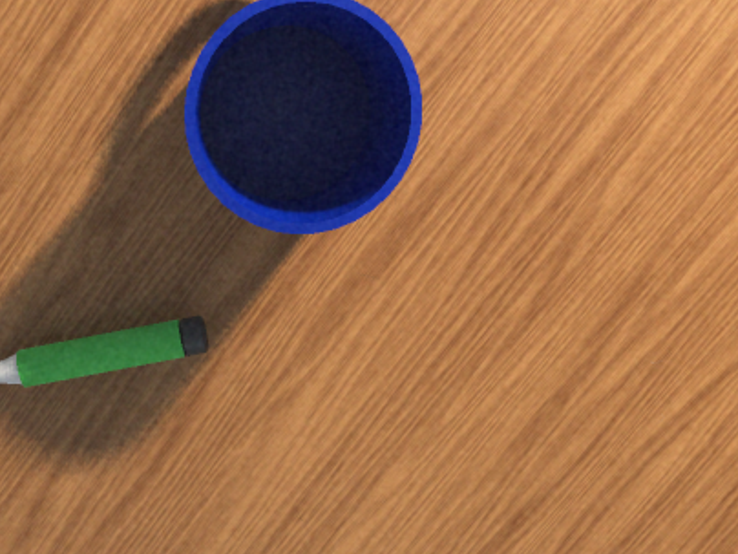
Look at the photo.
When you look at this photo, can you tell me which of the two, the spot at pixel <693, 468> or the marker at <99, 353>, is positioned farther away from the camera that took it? The spot at pixel <693, 468>.
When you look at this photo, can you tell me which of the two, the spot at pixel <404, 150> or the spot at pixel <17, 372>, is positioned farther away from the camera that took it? The spot at pixel <17, 372>.
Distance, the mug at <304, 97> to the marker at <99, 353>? 4.6 inches.
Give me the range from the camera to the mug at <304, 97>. 13.1 inches.
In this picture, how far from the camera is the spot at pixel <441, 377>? 14.3 inches.
